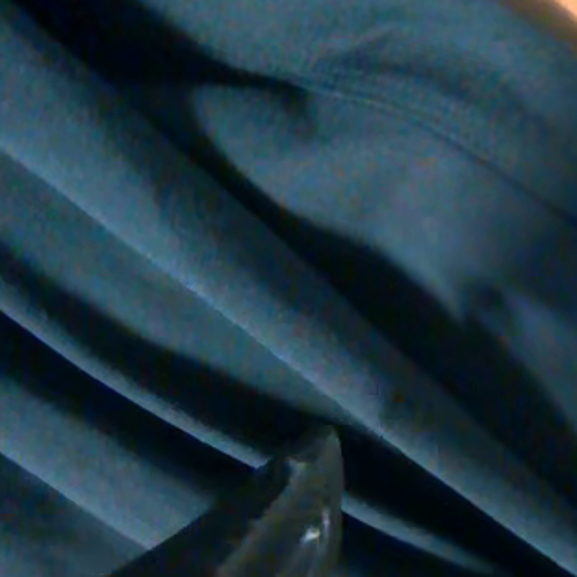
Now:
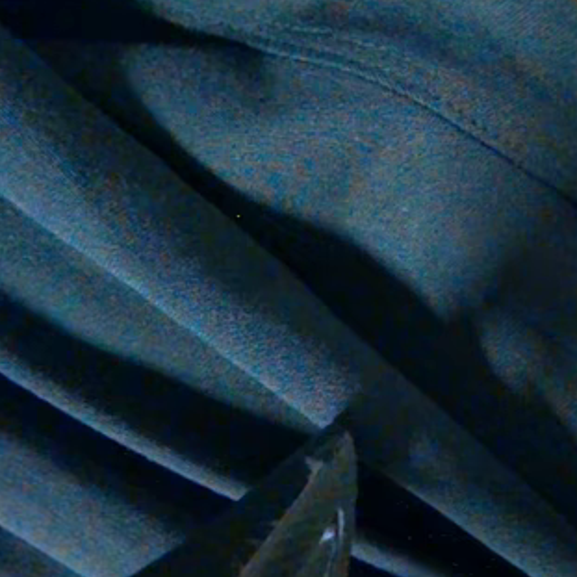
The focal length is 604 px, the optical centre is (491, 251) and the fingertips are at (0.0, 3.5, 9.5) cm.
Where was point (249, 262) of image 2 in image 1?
[292, 269]
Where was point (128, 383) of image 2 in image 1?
[183, 374]
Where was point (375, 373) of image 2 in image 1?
[394, 364]
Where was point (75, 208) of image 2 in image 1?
[150, 224]
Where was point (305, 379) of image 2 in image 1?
[340, 370]
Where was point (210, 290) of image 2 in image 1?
[261, 295]
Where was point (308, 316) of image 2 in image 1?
[343, 317]
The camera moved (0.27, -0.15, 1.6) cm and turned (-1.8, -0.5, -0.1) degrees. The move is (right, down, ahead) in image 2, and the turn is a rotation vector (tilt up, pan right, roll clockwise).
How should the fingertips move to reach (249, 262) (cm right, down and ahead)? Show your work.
In image 1: (292, 269)
Lens distortion: small
Corrected for the turn = (292, 269) rotated by (1.8, 0.5, 0.1) degrees = (298, 250)
Parallax in x = 298 - 249 = 49 px
Pixels from centre = 298 - 491 = -193 px
Depth = (focal length · move right - pixels from centre · move ahead) / parallax = (604 · 0.27 - (-193) · 1.6) / 49 = (163.08 - (-308.8)) / 49 = 471.88 / 49 = 9.6 cm
Right of the camera = (x - centre x) · depth / focal length = (249 - 491) · 9.6 / 604 = -3.8 cm
Down from the camera = (y - centre y) · depth / focal length = (262 - 251) · 9.6 / 604 = 0.2 cm
From the fingertips = (right, down, depth) - fingertips = (-3.8, 0.2, 9.6) - (0.0, 3.5, 9.5) = (-3.8, -3.3, 0.1) cm
Between the fingers? no
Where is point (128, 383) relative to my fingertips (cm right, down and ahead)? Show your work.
In image 1: (183, 374)
Lens distortion: small
Corrected for the turn = (183, 374) rotated by (1.8, 0.5, 0.1) degrees = (191, 353)
Parallax in x = 191 - 128 = 63 px
Pixels from centre = 191 - 491 = -300 px
Depth = (focal length · move right - pixels from centre · move ahead) / parallax = (604 · 0.27 - (-300) · 1.6) / 63 = (163.08 - (-480)) / 63 = 643.08 / 63 = 10.2 cm
Right of the camera = (x - centre x) · depth / focal length = (128 - 491) · 10.2 / 604 = -6.1 cm
Down from the camera = (y - centre y) · depth / focal length = (383 - 251) · 10.2 / 604 = 2.2 cm
From the fingertips = (right, down, depth) - fingertips = (-6.1, 2.2, 10.2) - (0.0, 3.5, 9.5) = (-6.1, -1.3, 0.7) cm
Between the fingers? no
